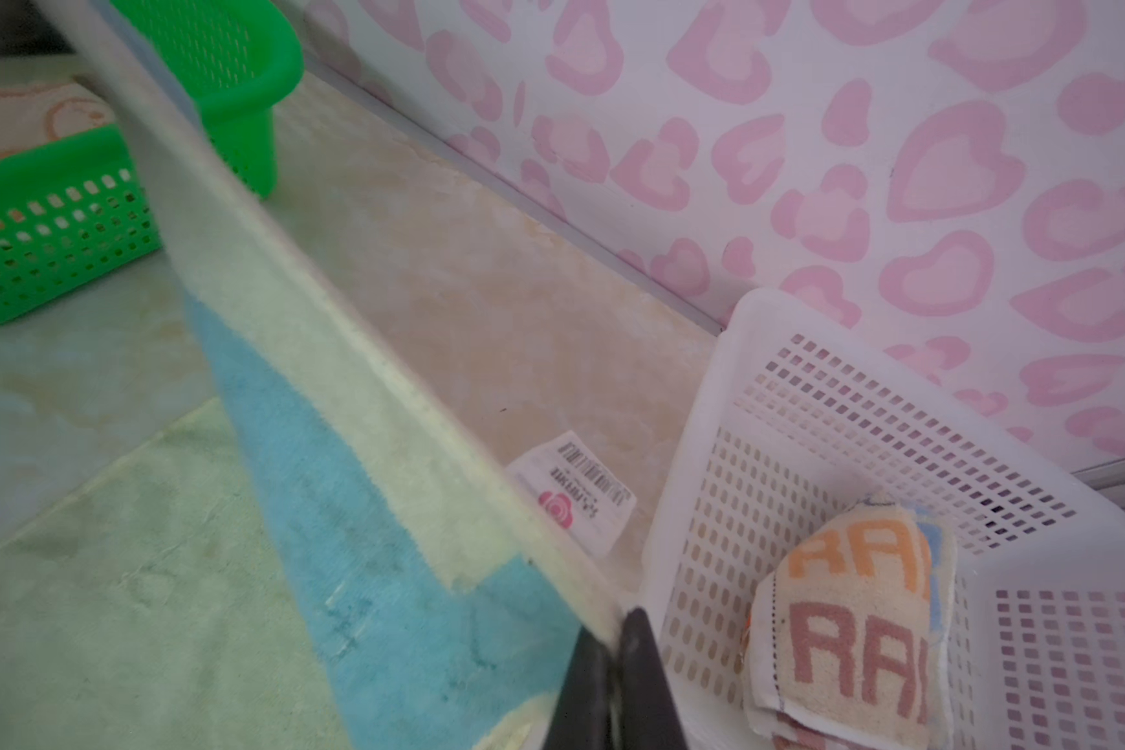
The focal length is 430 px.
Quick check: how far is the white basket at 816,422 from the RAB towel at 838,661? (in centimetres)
16.2
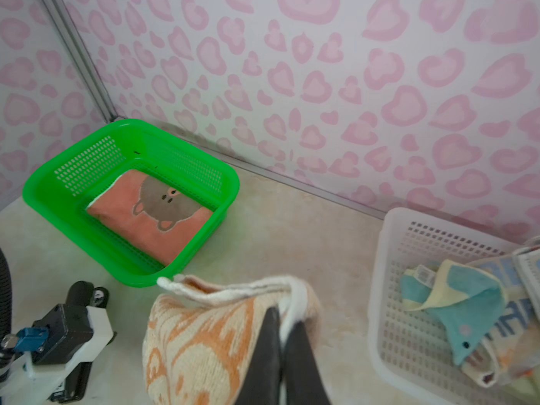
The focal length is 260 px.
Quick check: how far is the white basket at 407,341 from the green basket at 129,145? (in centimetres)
70.4
